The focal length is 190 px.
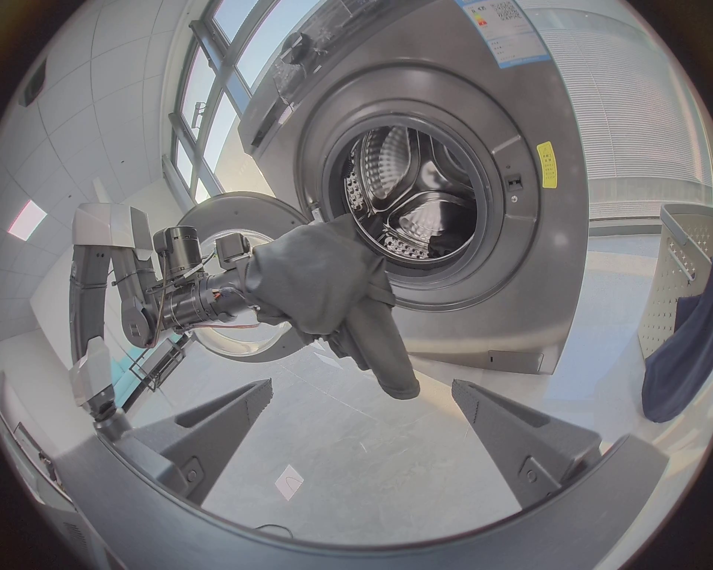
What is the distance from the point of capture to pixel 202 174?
198.2 cm

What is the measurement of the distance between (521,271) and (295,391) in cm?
83.1

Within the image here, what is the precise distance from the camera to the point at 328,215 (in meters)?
0.409

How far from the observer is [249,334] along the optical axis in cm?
46.6

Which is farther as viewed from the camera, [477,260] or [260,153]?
[260,153]

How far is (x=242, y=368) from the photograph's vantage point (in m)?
1.019

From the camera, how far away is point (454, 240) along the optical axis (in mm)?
424

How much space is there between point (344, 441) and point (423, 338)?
0.380 m

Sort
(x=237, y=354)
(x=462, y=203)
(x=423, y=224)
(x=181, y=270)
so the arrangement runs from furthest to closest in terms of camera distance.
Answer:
(x=423, y=224) → (x=462, y=203) → (x=237, y=354) → (x=181, y=270)

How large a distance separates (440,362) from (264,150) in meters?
0.741

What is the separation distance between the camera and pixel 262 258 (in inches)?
6.79

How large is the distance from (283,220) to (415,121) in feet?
1.039

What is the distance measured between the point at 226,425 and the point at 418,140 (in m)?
0.621

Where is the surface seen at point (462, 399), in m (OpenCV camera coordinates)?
(0.056, 0.062, 0.086)

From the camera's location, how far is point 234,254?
20.4 cm

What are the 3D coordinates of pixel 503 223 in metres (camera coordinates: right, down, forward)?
(0.208, -0.086, 0.227)

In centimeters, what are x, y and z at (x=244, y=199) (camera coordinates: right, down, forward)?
(-24.1, -18.3, 35.8)

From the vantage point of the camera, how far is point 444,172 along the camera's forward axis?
0.450 m

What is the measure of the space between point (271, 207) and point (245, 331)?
1.077 feet

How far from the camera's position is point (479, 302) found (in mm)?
326

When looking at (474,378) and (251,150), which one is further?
(474,378)

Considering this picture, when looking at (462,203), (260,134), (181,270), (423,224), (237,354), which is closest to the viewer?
(181,270)

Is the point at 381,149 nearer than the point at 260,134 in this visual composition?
No
